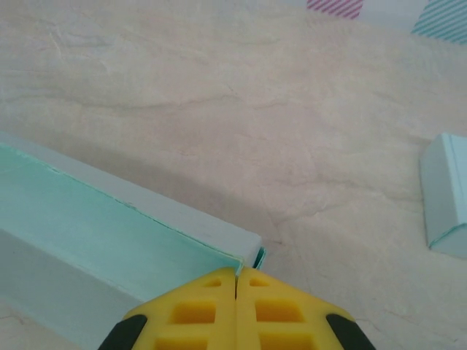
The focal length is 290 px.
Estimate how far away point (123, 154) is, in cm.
28.4
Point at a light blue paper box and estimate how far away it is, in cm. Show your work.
Pixel: (443, 163)
Edge pixels: (443, 133), (443, 252)
Size in the image = 252 - 133 = 119 px
True size ≈ 10.8 cm
Depth = focal length * true size / size in the image = 290 * 10.8 / 119 = 26.3 cm
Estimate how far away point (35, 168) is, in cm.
13.3
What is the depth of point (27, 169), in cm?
13.3
